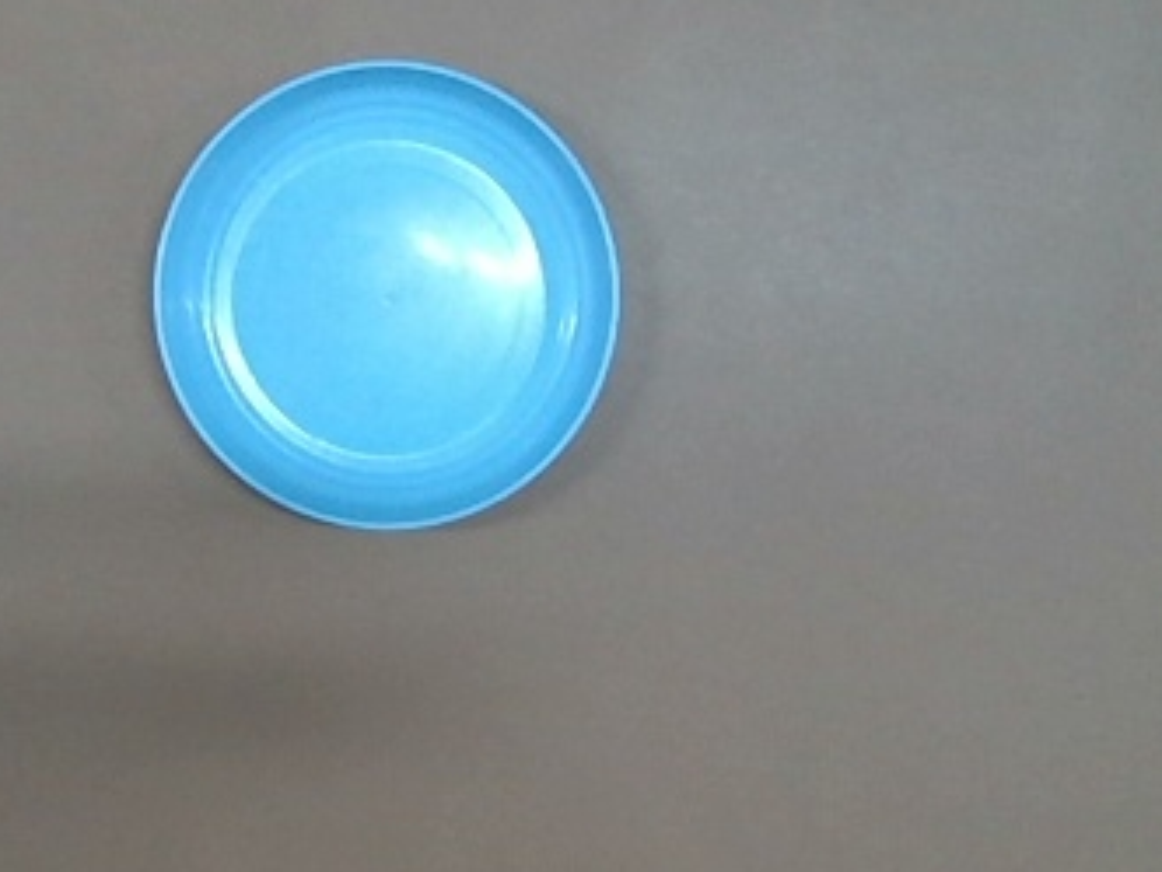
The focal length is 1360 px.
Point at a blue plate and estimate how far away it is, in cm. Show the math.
Position in the image: (390, 257)
Edge pixels: (386, 64), (386, 527)
Apparent size = 527 − 64 = 463 px
Physical size ≈ 19.6 cm
Distance from the camera = focal length × physical size ÷ apparent size = 1360 × 19.6 ÷ 463 = 57.6 cm
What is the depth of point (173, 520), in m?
0.616
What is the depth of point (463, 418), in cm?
59.7
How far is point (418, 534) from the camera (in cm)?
61.2
